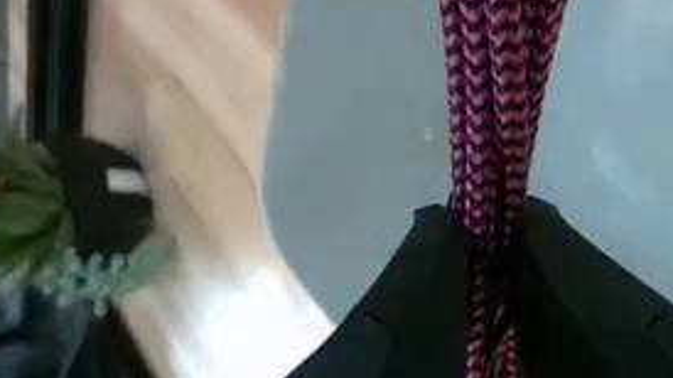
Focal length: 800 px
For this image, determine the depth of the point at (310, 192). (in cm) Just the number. 23.0
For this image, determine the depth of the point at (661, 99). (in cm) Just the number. 20.6
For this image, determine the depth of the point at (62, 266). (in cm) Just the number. 50.4
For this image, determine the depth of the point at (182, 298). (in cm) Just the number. 52.9
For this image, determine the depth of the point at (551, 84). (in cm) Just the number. 23.7
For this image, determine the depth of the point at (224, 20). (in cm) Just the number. 40.7
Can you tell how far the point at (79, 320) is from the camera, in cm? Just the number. 65.0
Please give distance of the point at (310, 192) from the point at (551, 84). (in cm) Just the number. 8.0
